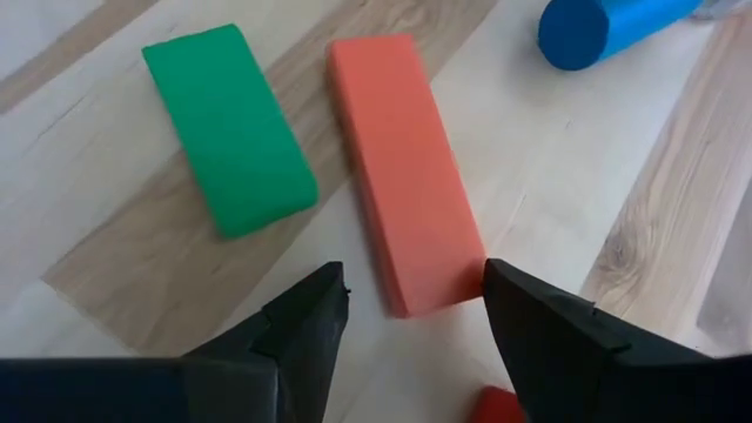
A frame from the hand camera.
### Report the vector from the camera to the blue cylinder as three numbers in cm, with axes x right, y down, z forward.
8.3, -6.5, 13.3

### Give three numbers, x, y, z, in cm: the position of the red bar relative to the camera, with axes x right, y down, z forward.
0.7, -1.1, 11.3

